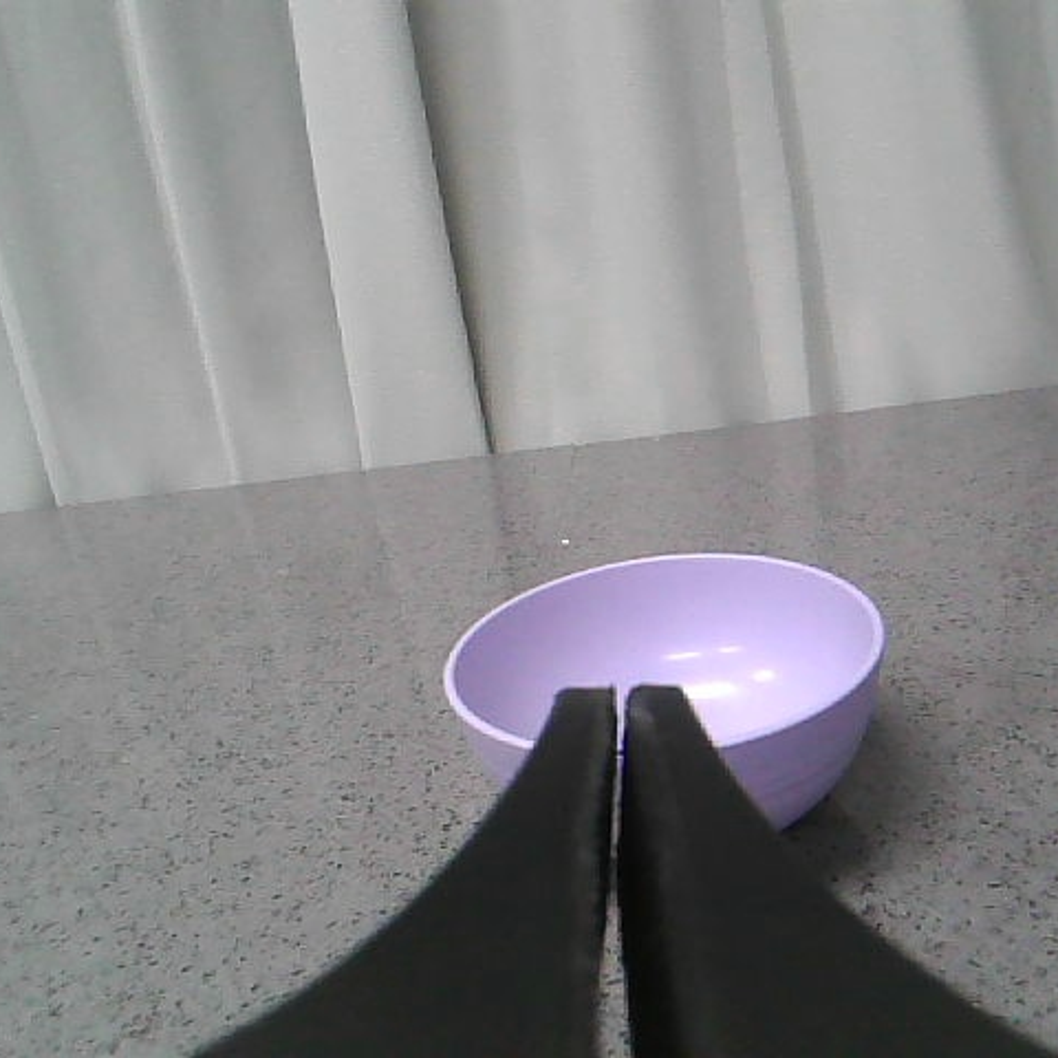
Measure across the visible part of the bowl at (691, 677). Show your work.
Physical size ≈ 13.2 cm
Endpoints: (458, 640), (874, 707)
Size in the image = √((874 - 458)² + (707 - 640)²) = 421 px
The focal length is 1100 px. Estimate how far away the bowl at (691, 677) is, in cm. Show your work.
Depth = focal length · physical size / size in the image = 1100 · 13.2 / 421 = 34.5 cm
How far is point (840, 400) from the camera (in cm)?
79.6
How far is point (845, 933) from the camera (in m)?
0.07
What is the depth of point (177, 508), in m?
0.77
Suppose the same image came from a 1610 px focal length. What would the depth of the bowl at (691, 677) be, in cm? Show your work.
Depth = focal length · physical size / size in the image = 1610 · 13.2 / 421 = 50.5 cm
